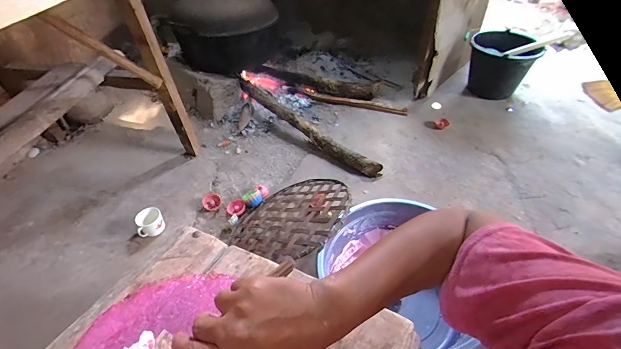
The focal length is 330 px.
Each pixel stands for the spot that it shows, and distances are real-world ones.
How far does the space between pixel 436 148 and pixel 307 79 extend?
0.70 meters

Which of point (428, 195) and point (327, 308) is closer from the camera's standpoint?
point (327, 308)

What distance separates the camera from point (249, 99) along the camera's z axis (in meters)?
1.62

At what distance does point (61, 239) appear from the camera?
107.6 centimetres

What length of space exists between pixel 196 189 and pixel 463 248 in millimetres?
1066

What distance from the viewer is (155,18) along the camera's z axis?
1.87 meters

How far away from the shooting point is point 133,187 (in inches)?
49.86

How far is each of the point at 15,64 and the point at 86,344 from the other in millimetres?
1294

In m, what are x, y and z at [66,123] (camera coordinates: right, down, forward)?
(-1.110, -0.233, 1.509)

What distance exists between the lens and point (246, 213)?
1.14m

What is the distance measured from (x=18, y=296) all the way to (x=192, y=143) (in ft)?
2.37

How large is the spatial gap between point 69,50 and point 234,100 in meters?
0.79

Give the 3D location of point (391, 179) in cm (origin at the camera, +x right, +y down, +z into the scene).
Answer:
(30.0, 1.8, 122.8)

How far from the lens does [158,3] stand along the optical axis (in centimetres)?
203.8

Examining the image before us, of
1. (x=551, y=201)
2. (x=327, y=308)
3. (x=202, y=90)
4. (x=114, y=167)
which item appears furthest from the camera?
(x=202, y=90)

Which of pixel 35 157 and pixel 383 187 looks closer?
pixel 383 187

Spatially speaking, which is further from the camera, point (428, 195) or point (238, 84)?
point (238, 84)

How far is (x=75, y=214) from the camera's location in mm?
1164

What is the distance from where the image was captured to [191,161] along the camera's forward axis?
53.78 inches

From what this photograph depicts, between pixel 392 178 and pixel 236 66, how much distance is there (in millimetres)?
974

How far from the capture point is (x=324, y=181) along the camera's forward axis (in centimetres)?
112.9

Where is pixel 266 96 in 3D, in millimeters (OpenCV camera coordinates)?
(-203, -365, 1544)

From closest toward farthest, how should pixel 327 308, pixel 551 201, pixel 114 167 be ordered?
pixel 327 308 → pixel 551 201 → pixel 114 167
